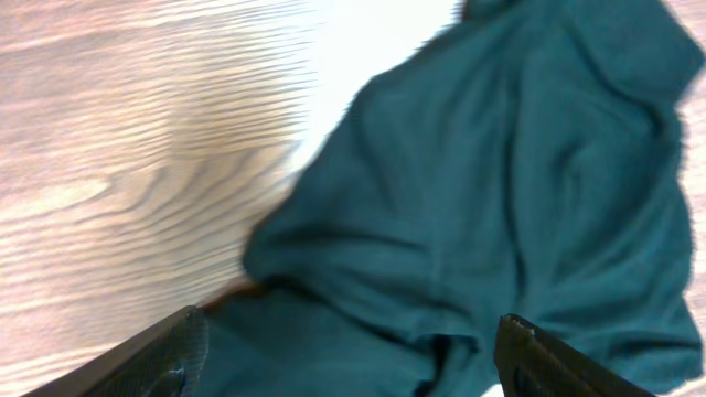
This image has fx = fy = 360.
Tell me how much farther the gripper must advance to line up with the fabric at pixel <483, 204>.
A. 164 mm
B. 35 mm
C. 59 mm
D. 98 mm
A. 164 mm
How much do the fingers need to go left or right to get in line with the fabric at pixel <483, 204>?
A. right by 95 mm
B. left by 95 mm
A. right by 95 mm
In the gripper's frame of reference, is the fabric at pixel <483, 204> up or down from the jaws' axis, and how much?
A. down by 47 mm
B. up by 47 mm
A. down by 47 mm
